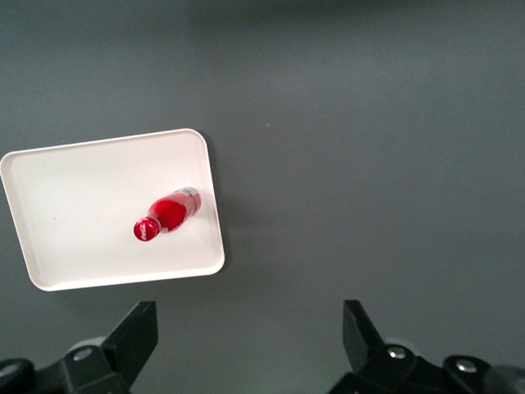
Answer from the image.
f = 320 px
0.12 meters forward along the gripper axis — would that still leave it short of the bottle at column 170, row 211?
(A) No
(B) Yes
(B)

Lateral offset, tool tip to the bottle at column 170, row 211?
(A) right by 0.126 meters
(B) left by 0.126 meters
(B)

